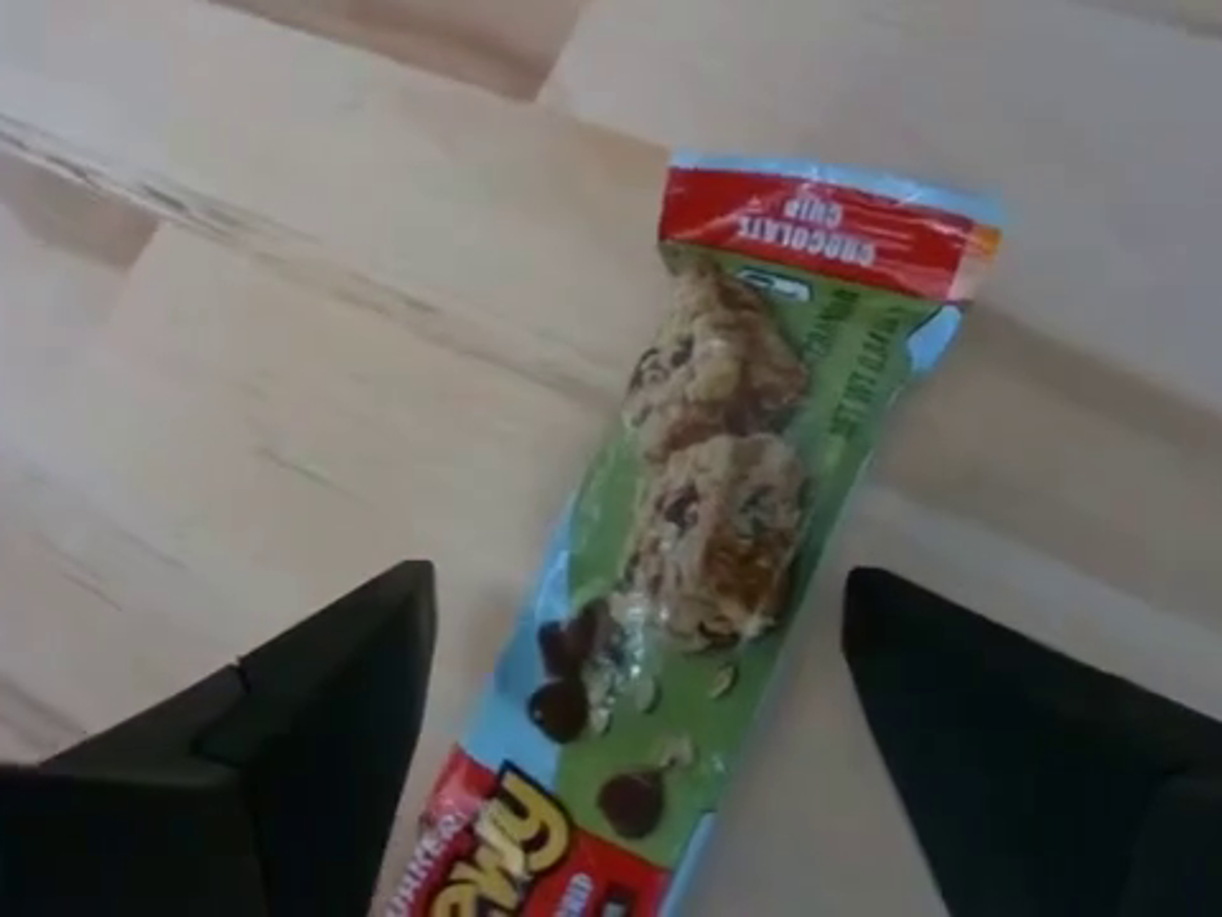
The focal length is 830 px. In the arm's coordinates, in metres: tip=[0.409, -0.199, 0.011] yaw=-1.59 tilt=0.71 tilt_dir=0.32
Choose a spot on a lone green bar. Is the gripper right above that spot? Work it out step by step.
Lone green bar: at (716, 551)
Where the gripper would land: (657, 609)
Gap right in the image ≈ 0.010 m
Gap up in the image ≈ 0.005 m
Image right, in the arm's axes = (cos(yaw), sin(yaw)) = (cos(-1.59), sin(-1.59)) = (-0.019, -1.000)
Image up, in the arm's axes = (-sin(yaw), cos(yaw)) = (1.000, -0.019)
Move = gap right * image right + gap up * image up = 0.010 * (-0.019, -1.000) + 0.005 * (1.000, -0.019) = (0.005, -0.010) m
Goal = tip + move = (0.409, -0.199) + (0.005, -0.010) = (0.414, -0.209) m
Length of the move = sqrt(0.005^2 + (-0.010)^2) = 0.011 m
Lined up (within 0.02 m)? 0.011 < 0.02, so yes
